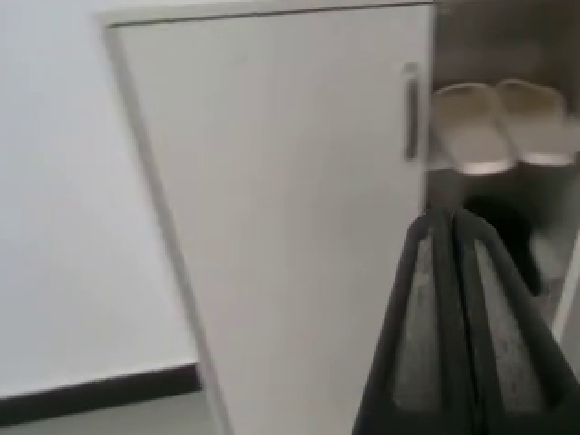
What's the depth of point [186, 369] in this frame (centimetres)? Round it. Return JSON.
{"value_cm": 100}
What's the depth of point [248, 274] in this frame (centimetres)? Round it. Return JSON.
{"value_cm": 57}
What's the depth of point [358, 356] in this frame (centimetres)? Round it. Return JSON.
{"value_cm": 66}
What's the depth of point [74, 57] in this frame (centimetres)? Round it. Return JSON.
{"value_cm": 72}
